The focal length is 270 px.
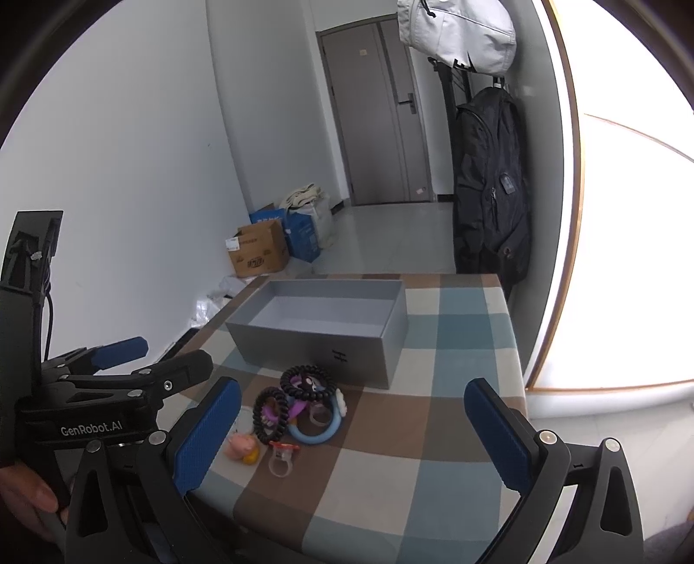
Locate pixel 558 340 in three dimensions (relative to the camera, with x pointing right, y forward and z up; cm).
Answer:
(38.6, 39.6, -7.3)

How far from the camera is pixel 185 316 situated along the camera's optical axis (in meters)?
1.062

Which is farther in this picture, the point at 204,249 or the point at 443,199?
the point at 443,199

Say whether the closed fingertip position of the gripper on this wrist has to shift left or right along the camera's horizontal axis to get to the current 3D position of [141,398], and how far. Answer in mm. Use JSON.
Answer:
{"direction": "left", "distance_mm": 88}

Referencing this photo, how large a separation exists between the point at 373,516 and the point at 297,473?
0.231 ft

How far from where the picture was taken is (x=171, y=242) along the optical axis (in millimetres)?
961

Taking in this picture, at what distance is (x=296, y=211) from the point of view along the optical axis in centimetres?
154.3

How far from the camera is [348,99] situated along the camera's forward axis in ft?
6.622

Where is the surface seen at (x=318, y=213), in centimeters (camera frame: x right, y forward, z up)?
(-22.3, 161.4, 55.8)

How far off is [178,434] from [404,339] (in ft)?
0.840

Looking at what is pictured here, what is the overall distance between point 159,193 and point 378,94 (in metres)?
2.081

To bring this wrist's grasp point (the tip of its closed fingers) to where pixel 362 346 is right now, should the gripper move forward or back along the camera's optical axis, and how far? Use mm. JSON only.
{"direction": "forward", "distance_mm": 89}

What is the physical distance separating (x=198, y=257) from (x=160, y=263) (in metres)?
0.212

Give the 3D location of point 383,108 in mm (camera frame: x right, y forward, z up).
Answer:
(269, 1991, 1781)

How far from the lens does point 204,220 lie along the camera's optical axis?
1118 millimetres

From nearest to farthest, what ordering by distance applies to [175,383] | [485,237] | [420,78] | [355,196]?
[175,383] < [485,237] < [420,78] < [355,196]

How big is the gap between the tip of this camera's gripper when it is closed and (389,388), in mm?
123

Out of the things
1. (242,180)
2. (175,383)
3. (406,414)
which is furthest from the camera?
(242,180)

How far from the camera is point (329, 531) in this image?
5.21 inches

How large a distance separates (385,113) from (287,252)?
1.741 meters

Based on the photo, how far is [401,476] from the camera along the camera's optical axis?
6.44 inches

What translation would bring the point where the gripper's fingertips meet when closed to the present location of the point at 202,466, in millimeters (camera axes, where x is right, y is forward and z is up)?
(-49, -66, -16)

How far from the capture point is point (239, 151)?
127.4 centimetres

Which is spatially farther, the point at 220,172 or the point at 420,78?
the point at 420,78

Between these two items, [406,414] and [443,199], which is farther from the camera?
[443,199]

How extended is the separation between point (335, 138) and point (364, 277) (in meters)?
2.416

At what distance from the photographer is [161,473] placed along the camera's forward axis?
45mm
